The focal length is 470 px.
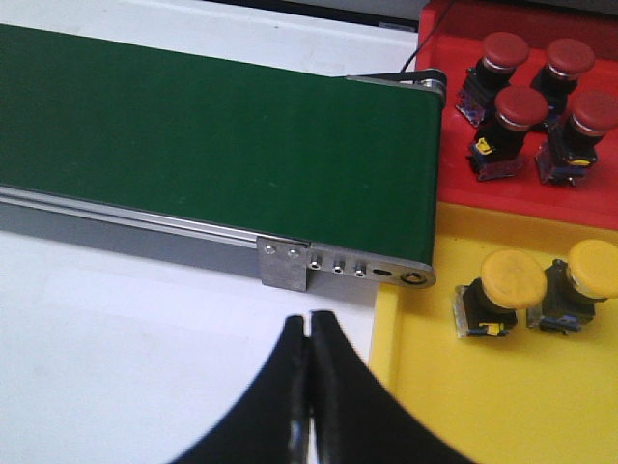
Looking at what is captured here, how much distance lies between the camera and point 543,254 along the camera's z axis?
0.374 m

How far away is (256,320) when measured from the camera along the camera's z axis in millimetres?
343

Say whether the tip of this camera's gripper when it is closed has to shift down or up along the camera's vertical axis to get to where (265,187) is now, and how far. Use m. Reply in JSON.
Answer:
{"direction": "up", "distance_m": 0.055}

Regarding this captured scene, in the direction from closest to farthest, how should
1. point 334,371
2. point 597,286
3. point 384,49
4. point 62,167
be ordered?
point 334,371, point 597,286, point 62,167, point 384,49

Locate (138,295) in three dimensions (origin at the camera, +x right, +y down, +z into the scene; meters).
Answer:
(-0.123, 0.054, 0.350)

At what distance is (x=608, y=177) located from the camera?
1.361ft

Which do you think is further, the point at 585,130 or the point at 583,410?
the point at 585,130

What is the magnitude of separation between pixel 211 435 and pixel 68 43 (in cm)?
40.1

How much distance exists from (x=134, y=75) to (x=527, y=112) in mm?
295

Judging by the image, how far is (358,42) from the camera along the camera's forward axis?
50.4cm

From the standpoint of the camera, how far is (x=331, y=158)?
333 mm

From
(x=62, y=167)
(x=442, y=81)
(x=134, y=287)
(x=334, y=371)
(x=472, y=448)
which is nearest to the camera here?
(x=334, y=371)

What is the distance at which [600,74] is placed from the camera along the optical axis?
1.586ft

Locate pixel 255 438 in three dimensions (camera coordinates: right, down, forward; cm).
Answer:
(-0.7, 3.0, 6.6)

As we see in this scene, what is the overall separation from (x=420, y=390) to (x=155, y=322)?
0.618 ft

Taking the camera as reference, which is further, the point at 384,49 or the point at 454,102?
the point at 384,49

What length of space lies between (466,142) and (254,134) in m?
0.203

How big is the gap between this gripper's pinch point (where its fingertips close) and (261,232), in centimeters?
18.8

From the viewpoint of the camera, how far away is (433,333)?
33.8 centimetres

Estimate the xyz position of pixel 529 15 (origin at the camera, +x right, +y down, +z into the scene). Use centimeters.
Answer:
(22.1, -20.3, 47.6)

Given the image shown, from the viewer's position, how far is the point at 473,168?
0.410 metres

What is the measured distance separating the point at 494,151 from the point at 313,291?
0.182 m

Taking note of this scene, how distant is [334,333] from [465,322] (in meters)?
0.245

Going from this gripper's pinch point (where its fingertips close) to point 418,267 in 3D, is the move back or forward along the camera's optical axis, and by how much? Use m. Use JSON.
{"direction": "forward", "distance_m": 0.173}

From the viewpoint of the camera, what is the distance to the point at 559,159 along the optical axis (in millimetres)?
383

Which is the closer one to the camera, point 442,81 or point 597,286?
point 597,286

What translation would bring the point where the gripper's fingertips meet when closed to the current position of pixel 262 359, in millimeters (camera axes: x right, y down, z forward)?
(-33, 63, 212)
